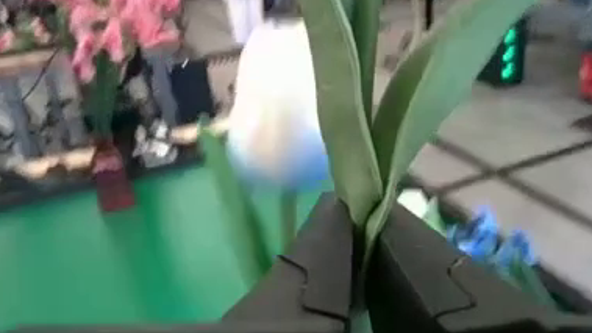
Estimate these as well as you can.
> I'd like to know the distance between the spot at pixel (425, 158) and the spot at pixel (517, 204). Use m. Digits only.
0.59
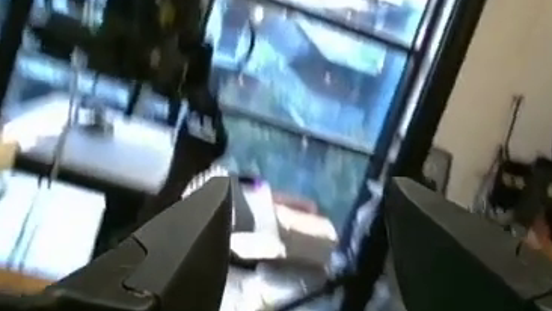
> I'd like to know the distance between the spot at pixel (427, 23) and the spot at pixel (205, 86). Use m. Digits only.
3.28
